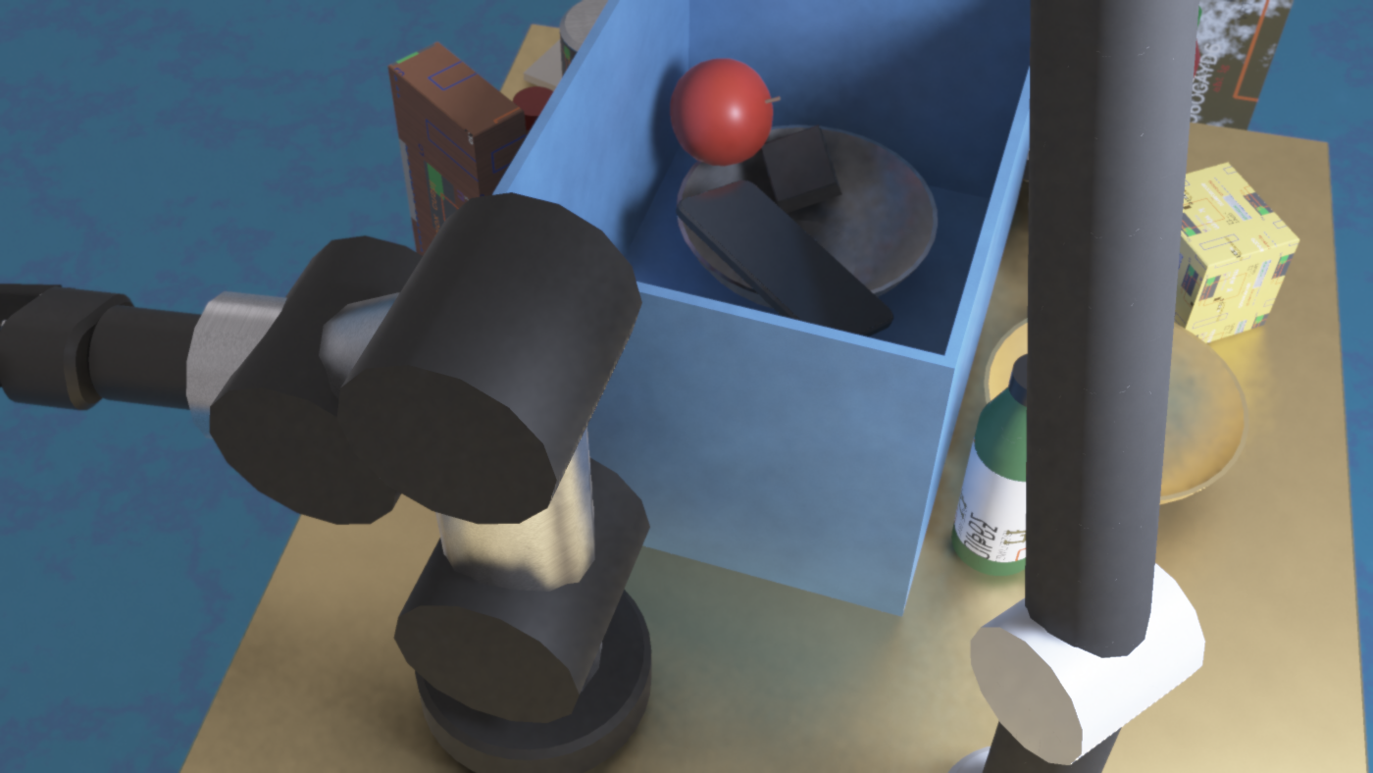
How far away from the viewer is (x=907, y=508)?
873 millimetres

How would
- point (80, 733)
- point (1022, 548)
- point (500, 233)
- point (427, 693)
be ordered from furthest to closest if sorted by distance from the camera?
point (80, 733), point (1022, 548), point (427, 693), point (500, 233)

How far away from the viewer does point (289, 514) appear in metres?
2.021

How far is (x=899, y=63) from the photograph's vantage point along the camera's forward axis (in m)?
1.122

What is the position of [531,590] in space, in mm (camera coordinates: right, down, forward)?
(-75, 99, 781)

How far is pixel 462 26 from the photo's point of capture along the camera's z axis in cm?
268.5

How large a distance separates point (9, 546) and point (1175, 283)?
174.6cm

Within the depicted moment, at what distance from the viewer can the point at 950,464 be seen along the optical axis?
3.360 feet

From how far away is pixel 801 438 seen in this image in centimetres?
85.7

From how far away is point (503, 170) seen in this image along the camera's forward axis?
3.258 feet

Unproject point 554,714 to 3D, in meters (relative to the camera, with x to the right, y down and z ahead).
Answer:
(-0.067, 0.167, 0.819)

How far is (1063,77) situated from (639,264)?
63.8 centimetres

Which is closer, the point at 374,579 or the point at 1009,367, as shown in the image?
the point at 374,579

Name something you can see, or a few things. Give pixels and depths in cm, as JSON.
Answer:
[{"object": "phone", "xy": [782, 260], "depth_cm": 103.4}]

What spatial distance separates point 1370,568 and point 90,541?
1583 millimetres

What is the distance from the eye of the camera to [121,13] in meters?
2.695

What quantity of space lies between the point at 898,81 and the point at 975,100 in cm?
5.5

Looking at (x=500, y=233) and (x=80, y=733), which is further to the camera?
(x=80, y=733)
